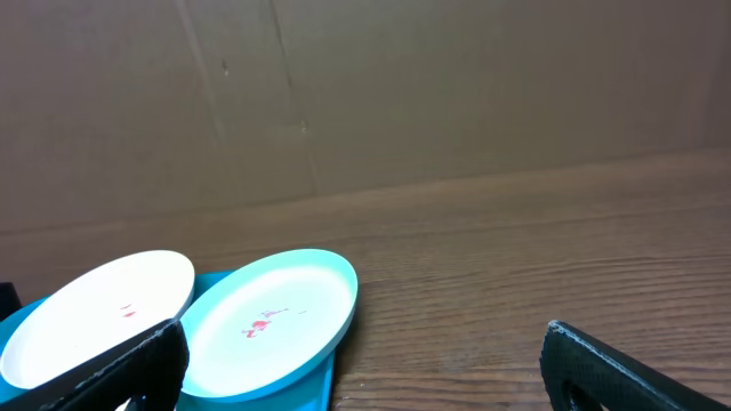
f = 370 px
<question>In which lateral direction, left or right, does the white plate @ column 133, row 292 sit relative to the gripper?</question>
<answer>Left.</answer>
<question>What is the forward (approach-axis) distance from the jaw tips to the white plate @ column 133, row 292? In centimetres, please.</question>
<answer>About 28.2 cm.</answer>
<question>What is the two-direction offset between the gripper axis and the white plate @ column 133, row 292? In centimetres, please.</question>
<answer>Left 27.6 cm and down 20.8 cm.</answer>
